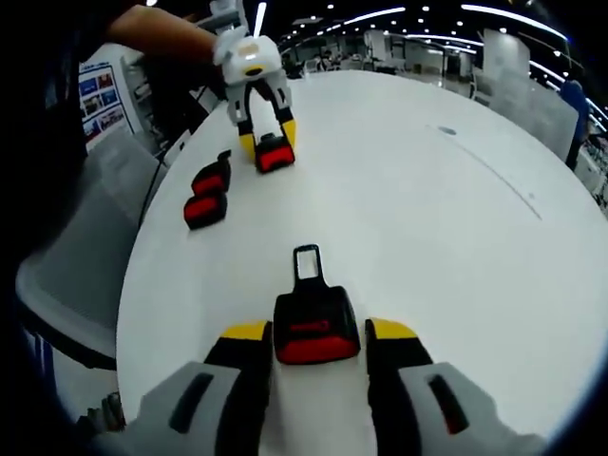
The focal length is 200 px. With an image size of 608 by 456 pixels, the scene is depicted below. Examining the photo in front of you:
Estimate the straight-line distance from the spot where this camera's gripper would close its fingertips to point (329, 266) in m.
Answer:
0.048

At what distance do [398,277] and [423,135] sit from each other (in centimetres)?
28.8

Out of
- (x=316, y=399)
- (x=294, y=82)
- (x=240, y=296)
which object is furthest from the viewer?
(x=294, y=82)

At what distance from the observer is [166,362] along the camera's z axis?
11.3cm

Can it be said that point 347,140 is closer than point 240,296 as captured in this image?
No

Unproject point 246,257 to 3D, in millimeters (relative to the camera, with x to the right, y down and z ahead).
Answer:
(-59, 23, 175)

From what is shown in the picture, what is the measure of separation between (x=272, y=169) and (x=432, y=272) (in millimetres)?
231

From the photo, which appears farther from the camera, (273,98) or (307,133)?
(307,133)

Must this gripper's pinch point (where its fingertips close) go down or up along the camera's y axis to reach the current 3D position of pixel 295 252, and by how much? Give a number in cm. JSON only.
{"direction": "up", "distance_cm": 4.6}

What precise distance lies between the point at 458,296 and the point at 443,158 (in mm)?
214

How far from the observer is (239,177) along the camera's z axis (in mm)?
271

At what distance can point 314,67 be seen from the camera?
418.6 centimetres

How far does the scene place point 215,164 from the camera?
0.259 meters

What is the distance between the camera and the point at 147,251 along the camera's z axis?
0.207 meters

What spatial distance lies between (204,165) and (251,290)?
0.967 ft

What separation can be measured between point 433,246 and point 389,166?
0.127 metres

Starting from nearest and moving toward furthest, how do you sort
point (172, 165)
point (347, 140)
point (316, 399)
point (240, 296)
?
point (316, 399)
point (240, 296)
point (347, 140)
point (172, 165)

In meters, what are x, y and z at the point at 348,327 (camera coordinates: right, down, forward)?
(0.020, 0.051, 0.099)

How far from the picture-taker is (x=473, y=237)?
14.7 centimetres

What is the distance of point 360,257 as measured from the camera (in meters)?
0.157

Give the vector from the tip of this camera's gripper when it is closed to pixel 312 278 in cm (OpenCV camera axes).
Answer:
(-0.4, -2.9, 1.5)

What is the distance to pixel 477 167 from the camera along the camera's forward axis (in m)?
0.214

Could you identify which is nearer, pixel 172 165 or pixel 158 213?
pixel 158 213

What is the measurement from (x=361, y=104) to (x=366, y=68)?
535.1 cm

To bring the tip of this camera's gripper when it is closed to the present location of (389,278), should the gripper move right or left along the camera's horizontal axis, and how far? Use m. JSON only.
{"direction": "right", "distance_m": 0.055}

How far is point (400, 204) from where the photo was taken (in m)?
0.188

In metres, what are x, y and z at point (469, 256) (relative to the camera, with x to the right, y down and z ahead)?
(0.140, 0.021, 0.136)
